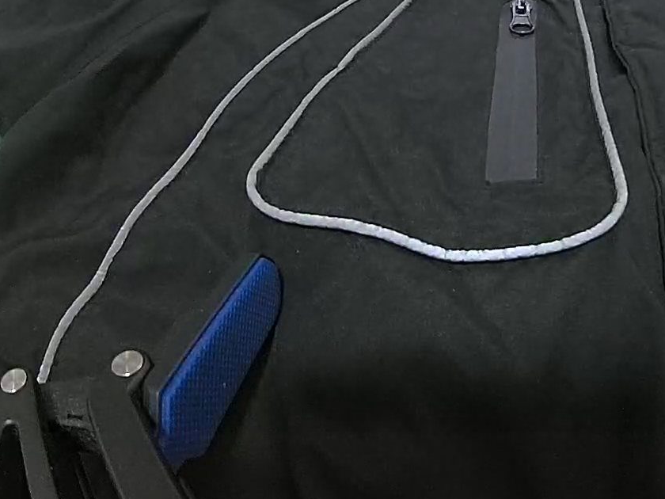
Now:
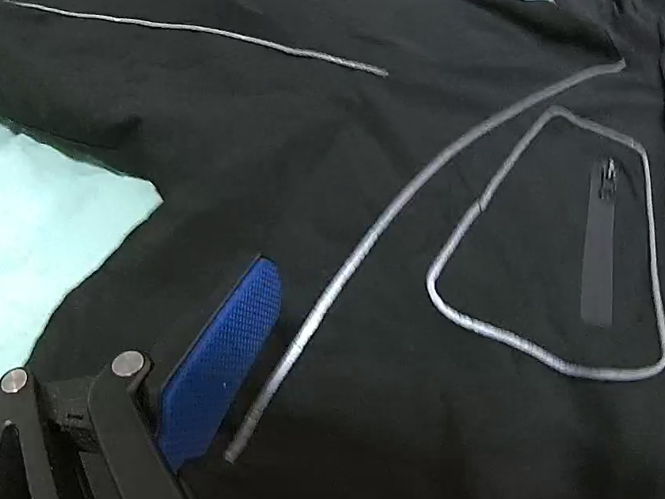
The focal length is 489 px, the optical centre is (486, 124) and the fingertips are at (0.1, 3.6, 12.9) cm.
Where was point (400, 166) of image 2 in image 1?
[244, 57]
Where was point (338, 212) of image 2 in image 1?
[167, 123]
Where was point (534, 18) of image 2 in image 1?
out of view
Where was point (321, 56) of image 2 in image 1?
out of view
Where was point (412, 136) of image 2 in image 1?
[262, 25]
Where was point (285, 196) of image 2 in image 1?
[111, 118]
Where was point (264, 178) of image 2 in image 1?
[90, 103]
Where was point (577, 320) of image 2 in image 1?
[479, 183]
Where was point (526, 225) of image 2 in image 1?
[400, 86]
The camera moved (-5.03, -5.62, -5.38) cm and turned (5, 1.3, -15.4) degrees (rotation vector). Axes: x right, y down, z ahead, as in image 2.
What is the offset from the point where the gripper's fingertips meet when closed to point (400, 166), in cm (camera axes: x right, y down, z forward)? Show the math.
Match in image 1: (244, 57)
Lens distortion: too large to triangulate
Estimated depth ≈ 22.7 cm
Right of the camera = (x - centre x) · depth / focal length = (400 - 486) · 22.7 / 489 = -4.0 cm
Down from the camera = (y - centre y) · depth / focal length = (166 - 124) · 22.7 / 489 = 1.9 cm
From the fingertips = (right, down, depth) - fingertips = (-4.0, 1.9, 22.7) - (0.1, 3.6, 12.9) = (-4.1, -1.7, 9.8) cm
Between the fingers? no
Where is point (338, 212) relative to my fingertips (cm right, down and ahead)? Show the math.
Match in image 1: (167, 123)
Lens distortion: too large to triangulate
Estimated depth ≈ 19.7 cm
Right of the camera ≈ -6.2 cm
Down from the camera ≈ 3.7 cm
From the fingertips = (right, down, depth) - fingertips = (-6.2, 3.7, 19.7) - (0.1, 3.6, 12.9) = (-6.3, 0.1, 6.8) cm
Between the fingers? no
